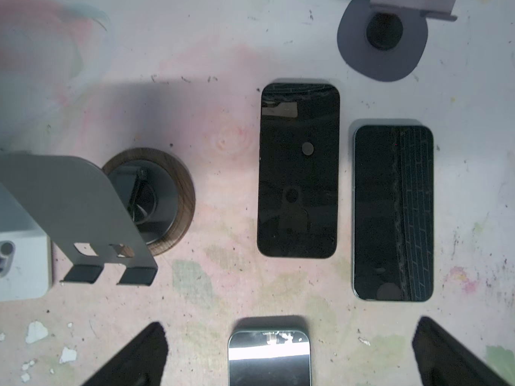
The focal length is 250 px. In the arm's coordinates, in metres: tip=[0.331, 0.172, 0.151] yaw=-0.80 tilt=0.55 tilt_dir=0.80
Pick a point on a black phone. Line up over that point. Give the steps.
Black phone: at (297, 170)
Where the gripper would land: (287, 259)
Gap right in the picture ≈ 0.008 m
Gap up in the picture ≈ 0.076 m
Picture right, in the arm's axes = (cos(yaw), sin(yaw)) = (cos(-0.80), sin(-0.80)) = (0.697, -0.717)
Picture up, in the arm's axes = (-sin(yaw), cos(yaw)) = (0.717, 0.697)
Move = gap right · picture right + gap up · picture up = 0.008 · (0.697, -0.717) + 0.076 · (0.717, 0.697) = (0.060, 0.047) m
Goal = tip + move = (0.331, 0.172) + (0.060, 0.047) = (0.391, 0.219) m
Length of the move = √(0.060² + 0.047²) = 0.076 m
Already lined up (within 0.02 m)? 0.076 ≥ 0.02, so no
